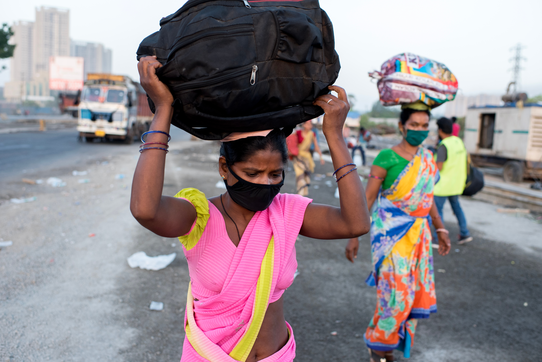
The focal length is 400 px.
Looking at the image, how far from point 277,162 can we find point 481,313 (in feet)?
10.9

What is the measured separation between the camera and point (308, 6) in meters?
1.35

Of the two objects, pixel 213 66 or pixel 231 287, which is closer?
pixel 213 66

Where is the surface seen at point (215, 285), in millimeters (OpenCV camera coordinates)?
(-214, 406, 1531)

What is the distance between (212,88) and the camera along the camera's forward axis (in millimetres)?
1259

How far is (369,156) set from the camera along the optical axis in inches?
744

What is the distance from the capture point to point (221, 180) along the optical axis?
948 cm

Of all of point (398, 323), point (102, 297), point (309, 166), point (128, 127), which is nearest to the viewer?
point (398, 323)

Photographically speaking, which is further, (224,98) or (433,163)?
(433,163)

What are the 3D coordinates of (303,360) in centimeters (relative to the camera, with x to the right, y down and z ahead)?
(24, 134, 295)

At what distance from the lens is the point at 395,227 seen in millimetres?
2959

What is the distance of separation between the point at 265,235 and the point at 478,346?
2.65 m

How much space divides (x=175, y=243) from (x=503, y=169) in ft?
41.4

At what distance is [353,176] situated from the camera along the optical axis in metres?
1.55

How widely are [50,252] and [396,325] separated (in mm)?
3880

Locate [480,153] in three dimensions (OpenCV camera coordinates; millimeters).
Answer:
(7696, -1026, 14570)

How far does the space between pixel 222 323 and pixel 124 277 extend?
2896 mm

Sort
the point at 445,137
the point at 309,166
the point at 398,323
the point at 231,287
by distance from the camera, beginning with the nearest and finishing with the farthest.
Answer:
the point at 231,287
the point at 398,323
the point at 445,137
the point at 309,166

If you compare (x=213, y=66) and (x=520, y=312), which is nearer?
(x=213, y=66)

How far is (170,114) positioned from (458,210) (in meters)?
5.78

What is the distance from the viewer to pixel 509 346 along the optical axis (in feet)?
10.7

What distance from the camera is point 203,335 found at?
5.11ft

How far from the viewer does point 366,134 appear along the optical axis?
25094 mm
